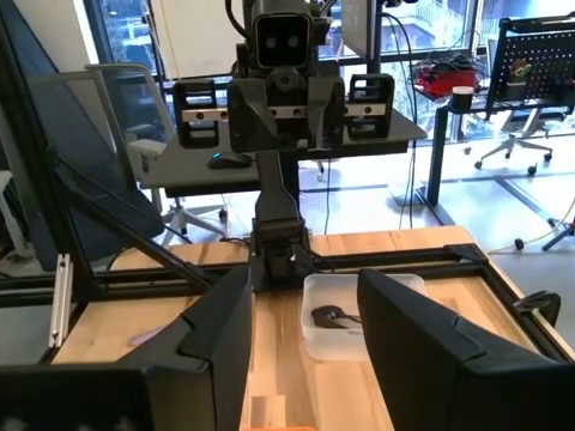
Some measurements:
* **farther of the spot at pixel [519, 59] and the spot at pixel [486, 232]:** the spot at pixel [486, 232]
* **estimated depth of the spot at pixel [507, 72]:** 2.0 m
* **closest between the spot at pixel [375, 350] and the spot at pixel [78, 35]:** the spot at pixel [375, 350]
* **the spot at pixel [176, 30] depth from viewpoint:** 2.9 m
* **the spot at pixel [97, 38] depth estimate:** 3.2 m
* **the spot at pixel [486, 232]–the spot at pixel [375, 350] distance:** 2.6 m
